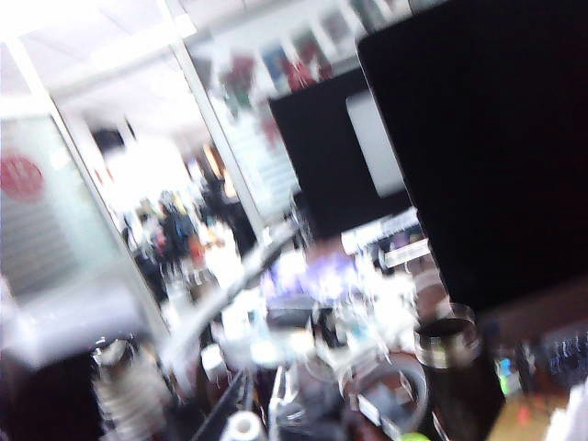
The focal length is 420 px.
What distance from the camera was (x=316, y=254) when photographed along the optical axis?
118.9cm

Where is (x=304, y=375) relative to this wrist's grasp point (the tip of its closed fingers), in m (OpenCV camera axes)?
(0.019, 0.265, 0.715)

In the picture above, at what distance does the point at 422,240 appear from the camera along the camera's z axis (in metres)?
1.15

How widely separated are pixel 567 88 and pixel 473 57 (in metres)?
0.12

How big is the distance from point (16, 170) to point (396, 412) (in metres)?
2.46

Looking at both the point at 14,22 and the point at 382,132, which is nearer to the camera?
the point at 382,132

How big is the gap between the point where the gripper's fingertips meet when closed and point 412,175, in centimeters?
43.5

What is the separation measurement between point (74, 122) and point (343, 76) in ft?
9.12

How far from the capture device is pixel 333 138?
1022 mm

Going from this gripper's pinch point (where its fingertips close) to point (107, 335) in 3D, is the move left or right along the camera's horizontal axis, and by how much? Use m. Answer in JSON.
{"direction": "left", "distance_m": 0.089}

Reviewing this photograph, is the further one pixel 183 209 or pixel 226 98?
pixel 183 209

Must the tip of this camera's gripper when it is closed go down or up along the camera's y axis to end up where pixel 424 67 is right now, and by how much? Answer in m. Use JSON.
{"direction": "up", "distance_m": 0.208}

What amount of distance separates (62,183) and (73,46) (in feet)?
3.19

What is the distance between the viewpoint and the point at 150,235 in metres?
3.42

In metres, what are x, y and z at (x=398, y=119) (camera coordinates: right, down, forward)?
(0.114, -0.115, 0.484)

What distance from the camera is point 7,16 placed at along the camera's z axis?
240.3cm

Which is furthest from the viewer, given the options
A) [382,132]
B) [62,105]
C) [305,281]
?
[62,105]

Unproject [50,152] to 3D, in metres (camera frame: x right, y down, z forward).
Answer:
(-1.522, -0.411, 2.574)

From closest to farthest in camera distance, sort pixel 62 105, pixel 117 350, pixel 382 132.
pixel 117 350 < pixel 382 132 < pixel 62 105

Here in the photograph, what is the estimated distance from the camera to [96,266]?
8.426ft

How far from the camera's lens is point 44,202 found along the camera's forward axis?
7.860ft

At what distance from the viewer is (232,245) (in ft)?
11.51

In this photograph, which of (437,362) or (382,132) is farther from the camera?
(382,132)

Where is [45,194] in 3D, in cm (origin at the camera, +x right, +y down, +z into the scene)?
(-146.4, -14.3, 242.3)

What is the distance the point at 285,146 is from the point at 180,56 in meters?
2.22

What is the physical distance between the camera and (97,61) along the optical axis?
293.3 centimetres

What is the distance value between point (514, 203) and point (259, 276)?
427 millimetres
